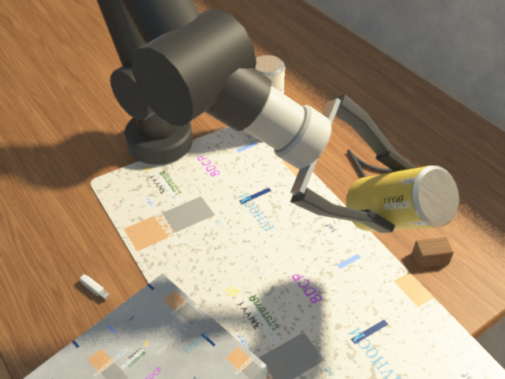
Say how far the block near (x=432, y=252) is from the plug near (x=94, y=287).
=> Measured in 3D, the distance from the block near (x=432, y=252) to the plug near (x=94, y=287) is 44.7 cm.
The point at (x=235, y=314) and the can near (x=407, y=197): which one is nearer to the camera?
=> Of the point at (x=235, y=314) and the can near (x=407, y=197), the shallower in depth is the can near (x=407, y=197).
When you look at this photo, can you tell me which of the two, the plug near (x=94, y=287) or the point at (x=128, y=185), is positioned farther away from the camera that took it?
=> Comparing the point at (x=128, y=185) and the plug near (x=94, y=287), the more distant object is the point at (x=128, y=185).
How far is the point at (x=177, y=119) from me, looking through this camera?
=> The estimated depth of the point at (x=177, y=119) from the camera is 57.1 cm.
